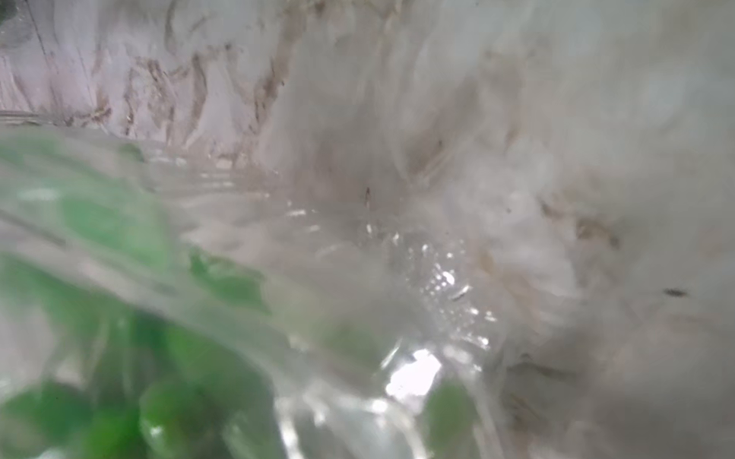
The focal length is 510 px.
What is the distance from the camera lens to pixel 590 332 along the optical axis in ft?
0.286

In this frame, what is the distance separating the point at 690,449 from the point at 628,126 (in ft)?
0.167

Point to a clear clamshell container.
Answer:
(342,439)

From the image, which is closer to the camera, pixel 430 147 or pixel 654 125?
pixel 654 125

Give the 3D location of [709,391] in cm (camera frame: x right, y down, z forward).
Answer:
(5.4, 2.4, 7.2)

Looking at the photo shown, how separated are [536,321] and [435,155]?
3.9 cm

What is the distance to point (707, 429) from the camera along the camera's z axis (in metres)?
0.073

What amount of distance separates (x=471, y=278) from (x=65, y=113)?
0.288 metres

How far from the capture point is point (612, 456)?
0.087m

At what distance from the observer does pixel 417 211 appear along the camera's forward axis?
0.117 metres

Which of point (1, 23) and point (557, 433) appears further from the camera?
point (1, 23)

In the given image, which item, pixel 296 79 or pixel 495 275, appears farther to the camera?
pixel 296 79

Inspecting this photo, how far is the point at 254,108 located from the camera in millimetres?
162

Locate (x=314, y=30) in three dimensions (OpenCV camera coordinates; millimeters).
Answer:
(-11, -44, 133)

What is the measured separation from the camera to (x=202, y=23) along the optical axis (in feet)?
0.576

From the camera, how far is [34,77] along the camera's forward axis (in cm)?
34.8

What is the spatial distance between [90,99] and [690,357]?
0.929ft

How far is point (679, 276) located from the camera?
0.241 ft
